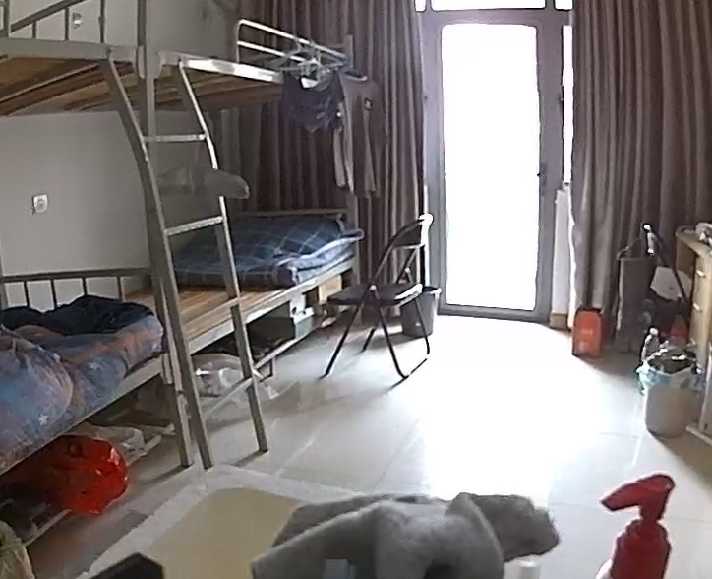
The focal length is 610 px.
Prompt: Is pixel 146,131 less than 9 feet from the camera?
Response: yes

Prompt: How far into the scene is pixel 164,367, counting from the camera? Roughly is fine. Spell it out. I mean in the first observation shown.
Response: seven feet

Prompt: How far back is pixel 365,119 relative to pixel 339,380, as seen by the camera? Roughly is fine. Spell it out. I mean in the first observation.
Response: two feet

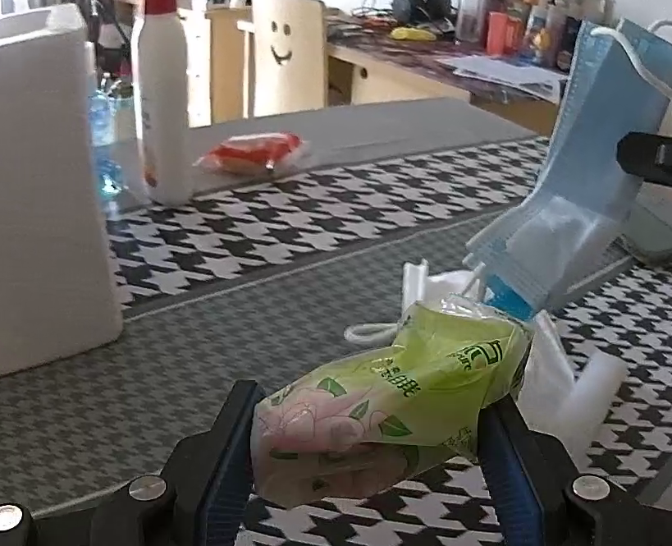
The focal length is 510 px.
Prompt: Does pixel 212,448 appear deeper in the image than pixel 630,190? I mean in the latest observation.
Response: no

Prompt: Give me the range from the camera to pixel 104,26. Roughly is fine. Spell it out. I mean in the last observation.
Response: nine feet

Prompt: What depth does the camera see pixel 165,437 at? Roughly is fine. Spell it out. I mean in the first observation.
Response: seven feet

